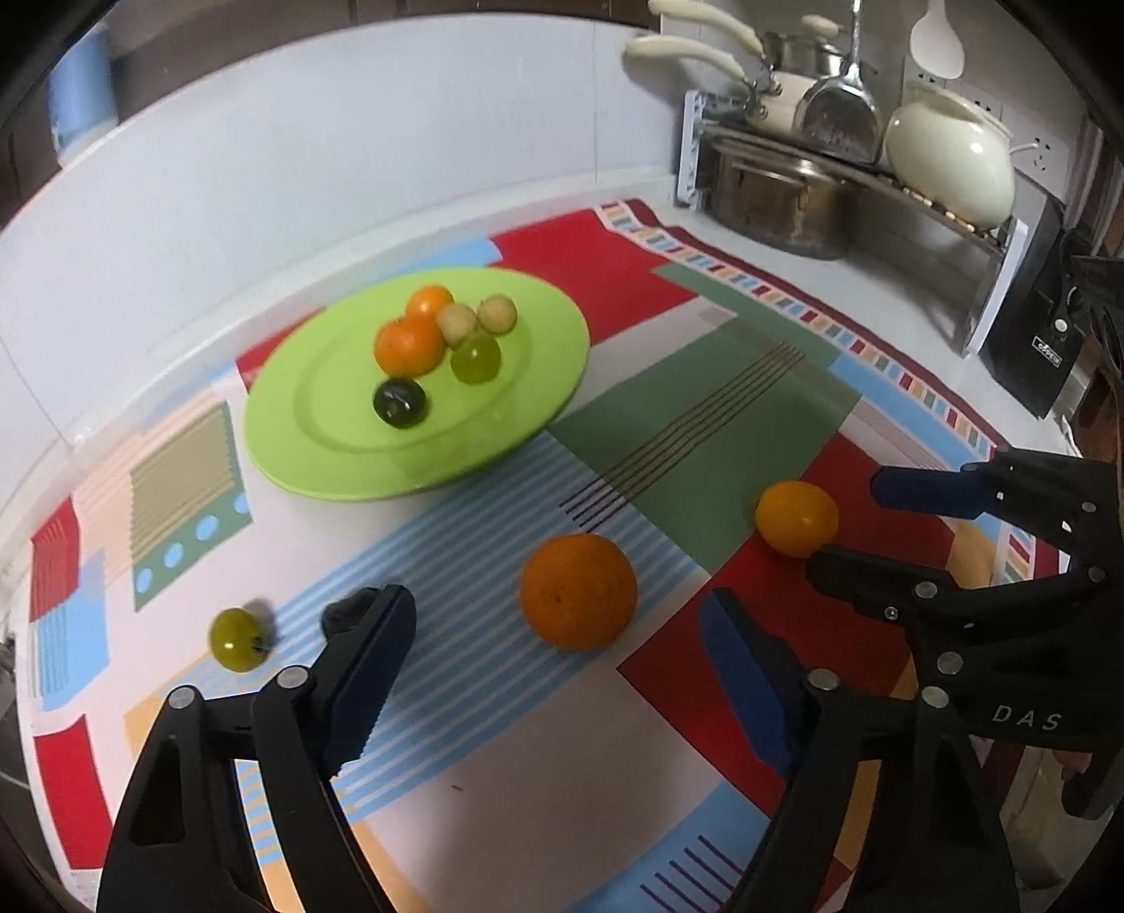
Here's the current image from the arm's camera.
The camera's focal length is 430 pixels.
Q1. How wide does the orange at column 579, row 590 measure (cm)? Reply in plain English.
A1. Somewhere near 3.9 centimetres.

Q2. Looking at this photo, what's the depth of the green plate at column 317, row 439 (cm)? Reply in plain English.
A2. I'd estimate 20.9 centimetres.

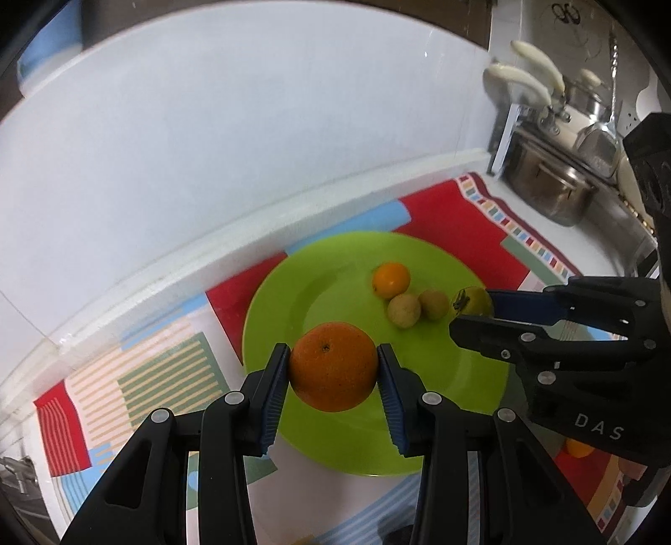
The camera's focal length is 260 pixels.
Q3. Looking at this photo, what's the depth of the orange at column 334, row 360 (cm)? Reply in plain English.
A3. I'd estimate 9.5 centimetres.

